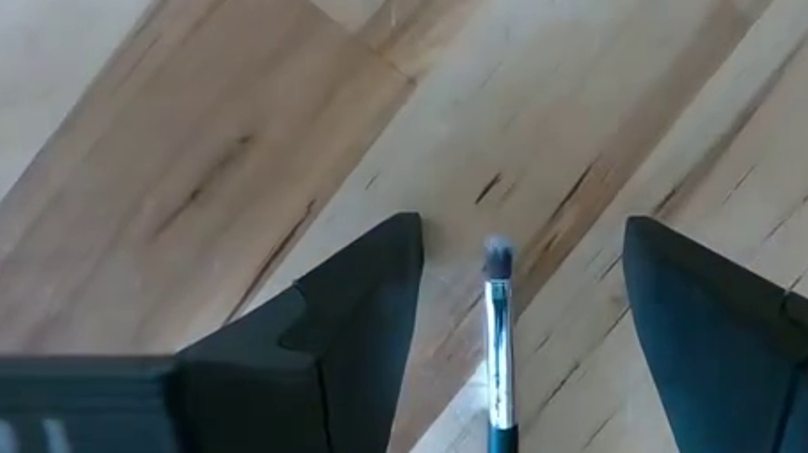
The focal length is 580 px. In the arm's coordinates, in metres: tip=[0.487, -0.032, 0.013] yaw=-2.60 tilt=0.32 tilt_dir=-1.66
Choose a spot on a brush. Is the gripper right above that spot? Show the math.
Brush: at (496, 345)
Where the gripper would land: (531, 245)
Error right in the image ≈ -0.007 m
Error up in the image ≈ -0.021 m
Image right, in the arm's axes = (cos(yaw), sin(yaw)) = (cos(-2.60), sin(-2.60)) = (-0.857, -0.516)
Image up, in the arm's axes = (-sin(yaw), cos(yaw)) = (0.516, -0.857)
Move = error right × image right + error up × image up = -0.007 × (-0.857, -0.516) + (-0.021) × (0.516, -0.857) = (-0.005, 0.022) m
Target = tip + move = (0.487, -0.032) + (-0.005, 0.022) = (0.482, -0.010) m
Distance to move = √((-0.005)² + 0.022²) = 0.023 m
Lined up (within 0.02 m)? 0.023 ≥ 0.02, so no
